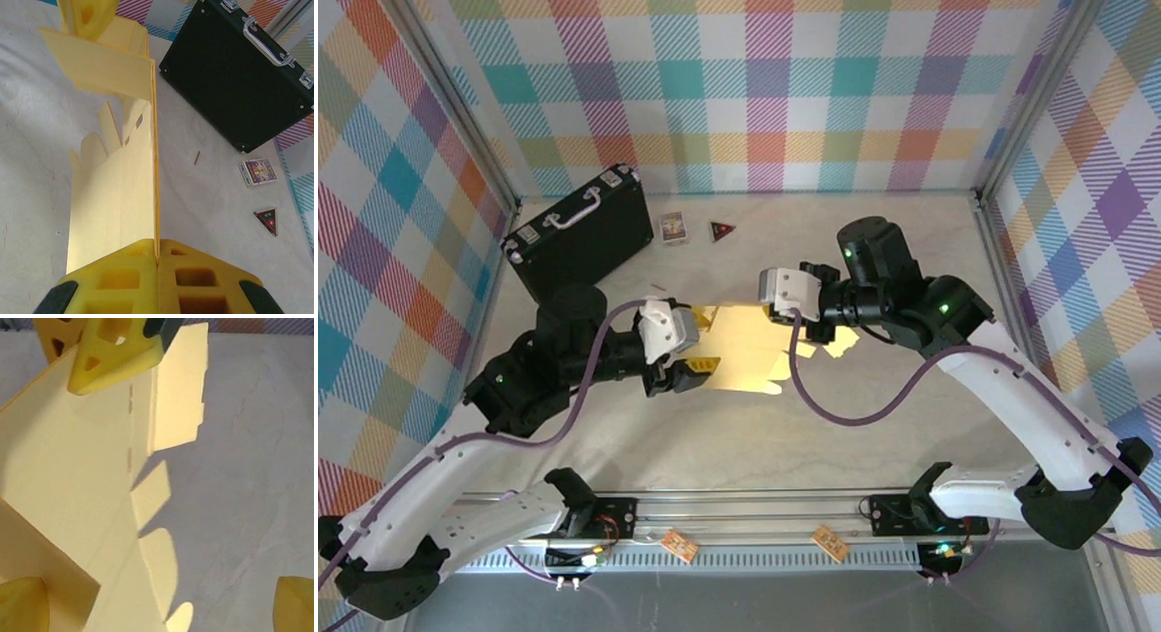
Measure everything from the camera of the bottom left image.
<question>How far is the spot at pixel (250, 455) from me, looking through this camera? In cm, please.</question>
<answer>54.7 cm</answer>
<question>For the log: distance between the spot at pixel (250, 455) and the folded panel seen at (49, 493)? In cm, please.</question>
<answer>42.5 cm</answer>
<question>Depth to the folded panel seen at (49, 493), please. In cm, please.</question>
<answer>15.4 cm</answer>
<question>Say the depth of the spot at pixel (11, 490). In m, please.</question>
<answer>0.127 m</answer>
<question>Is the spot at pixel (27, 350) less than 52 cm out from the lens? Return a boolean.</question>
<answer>false</answer>
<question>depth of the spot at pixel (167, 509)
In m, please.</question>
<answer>0.518 m</answer>
